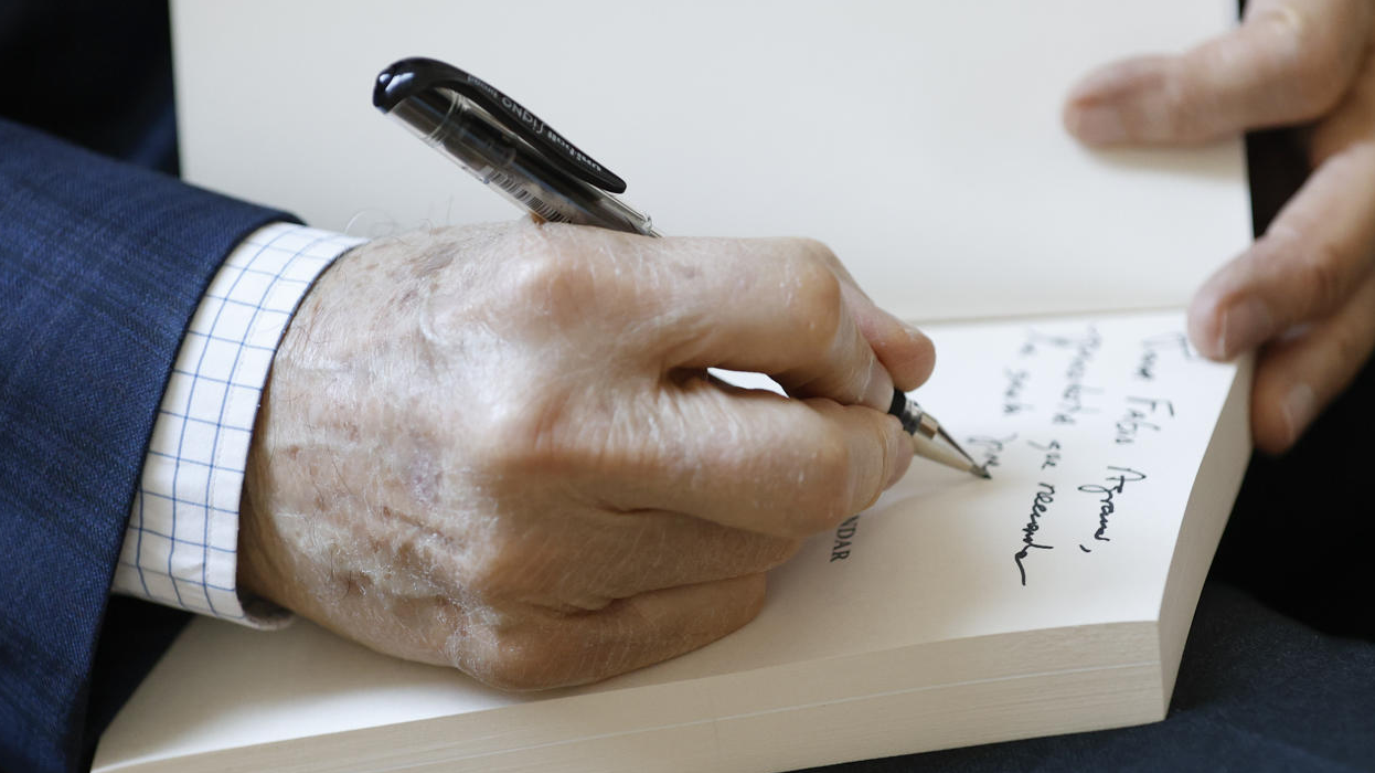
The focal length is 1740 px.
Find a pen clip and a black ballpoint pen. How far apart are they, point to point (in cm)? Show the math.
Pen clip: at (497, 112), depth ≈ 28.8 cm
Black ballpoint pen: at (558, 184), depth ≈ 30.6 cm
Offset in the image plane ≈ 1.3 cm
Depth offset = 30.6 - 28.8 = 1.8 cm
Straight-line distance = sqrt(offset in the image plane^2 + depth offset^2) = sqrt(1.3^2 + 1.8^2) = 2.2 cm
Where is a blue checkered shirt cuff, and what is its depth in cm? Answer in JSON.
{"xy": [215, 427], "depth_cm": 31.5}
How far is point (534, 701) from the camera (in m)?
0.296
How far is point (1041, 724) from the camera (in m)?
0.303
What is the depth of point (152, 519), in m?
0.315
